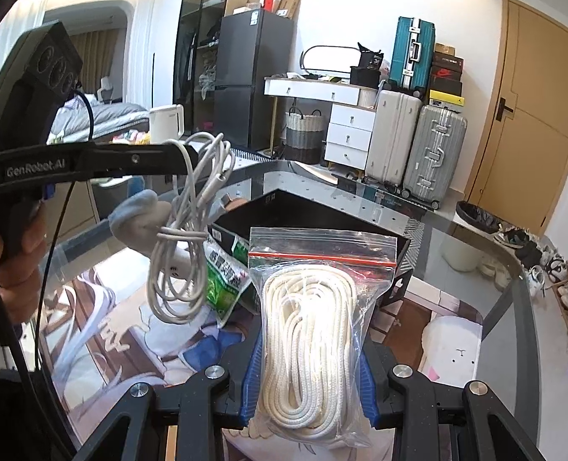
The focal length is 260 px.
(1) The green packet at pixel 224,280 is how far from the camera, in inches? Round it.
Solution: 9
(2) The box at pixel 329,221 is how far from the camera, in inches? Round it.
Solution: 12
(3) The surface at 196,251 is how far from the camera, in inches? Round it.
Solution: 6
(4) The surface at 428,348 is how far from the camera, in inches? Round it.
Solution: 8
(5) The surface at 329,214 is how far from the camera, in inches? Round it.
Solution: 12
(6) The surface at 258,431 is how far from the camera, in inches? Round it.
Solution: 6
